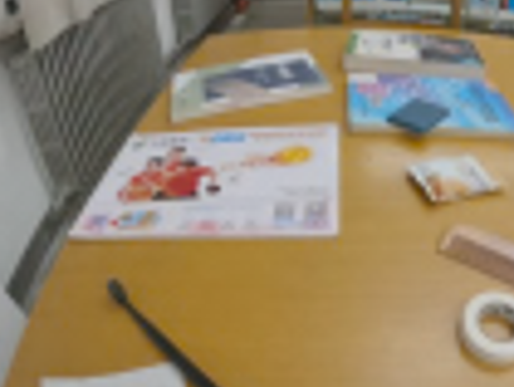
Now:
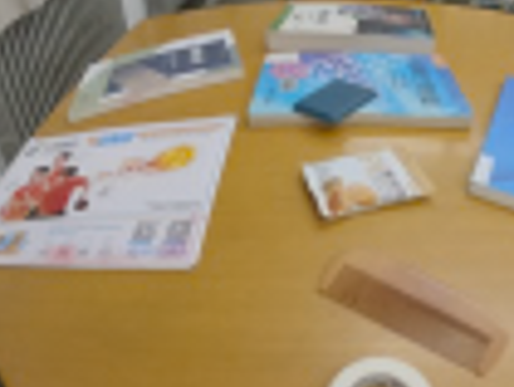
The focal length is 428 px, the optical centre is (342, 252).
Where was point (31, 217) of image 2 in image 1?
[159, 199]
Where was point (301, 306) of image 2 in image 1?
[427, 262]
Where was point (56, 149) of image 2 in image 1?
[165, 144]
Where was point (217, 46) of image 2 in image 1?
[300, 65]
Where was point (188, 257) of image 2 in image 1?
[330, 228]
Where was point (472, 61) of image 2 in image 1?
out of view
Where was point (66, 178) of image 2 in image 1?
[187, 168]
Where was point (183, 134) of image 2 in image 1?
[294, 137]
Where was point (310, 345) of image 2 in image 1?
[440, 288]
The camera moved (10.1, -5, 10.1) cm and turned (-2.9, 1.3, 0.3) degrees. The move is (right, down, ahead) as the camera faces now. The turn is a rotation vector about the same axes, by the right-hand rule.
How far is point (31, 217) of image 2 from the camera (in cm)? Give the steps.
In image 1: (159, 199)
Lens distortion: too large to triangulate
Depth ~ 36.2 cm
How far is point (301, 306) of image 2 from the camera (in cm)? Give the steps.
In image 1: (427, 262)
Lens distortion: small
With the camera's turn undone = (427, 262) rotated by (2.9, -1.3, -0.3) degrees = (417, 240)
Shift in x = 417 - 301 = 116 px
Pixels from centre = 417 - 342 = 75 px
Depth = (focal length * move right - pixels from centre * move ahead) / shift = (428 * 10.1 - 75 * 10.1) / 116 = (4322.8 - 757.5) / 116 = 3565.3 / 116 = 30.7 cm
